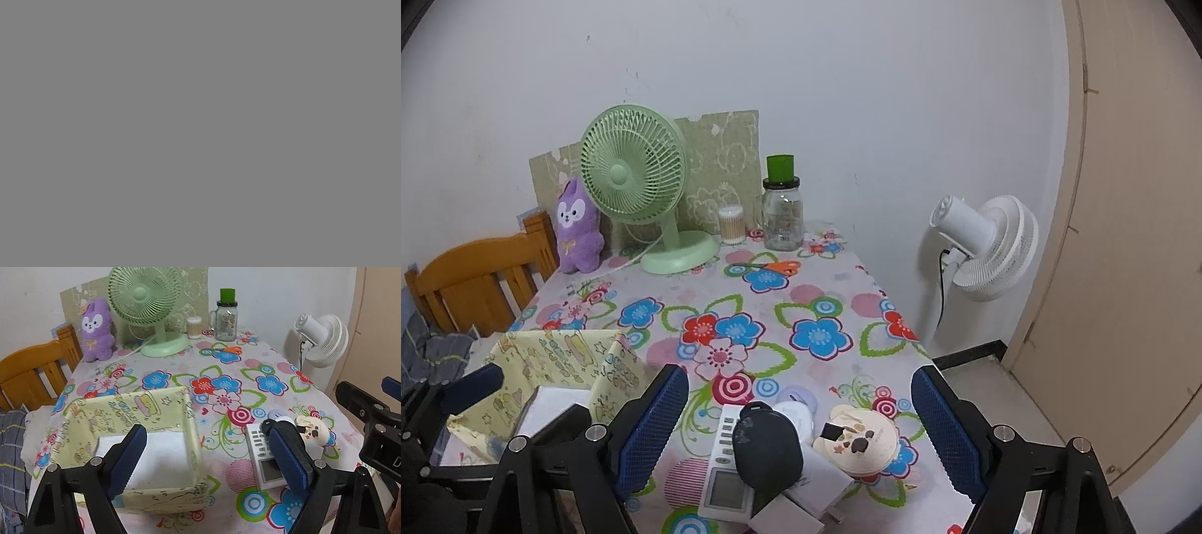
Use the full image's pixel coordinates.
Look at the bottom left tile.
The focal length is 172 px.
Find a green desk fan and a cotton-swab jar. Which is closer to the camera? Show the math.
Green desk fan: pixel (146, 302), depth: about 38.3 cm
Cotton-swab jar: pixel (194, 327), depth: about 60.8 cm
Depths: 38.3 < 60.8
Closer to the camera: green desk fan
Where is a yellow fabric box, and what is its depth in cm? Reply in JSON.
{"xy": [138, 410], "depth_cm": 25.0}
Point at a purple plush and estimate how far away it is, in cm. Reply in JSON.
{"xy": [96, 329], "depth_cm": 47.6}
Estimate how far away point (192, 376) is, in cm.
43.7
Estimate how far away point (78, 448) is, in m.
0.19
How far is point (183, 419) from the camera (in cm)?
26.3
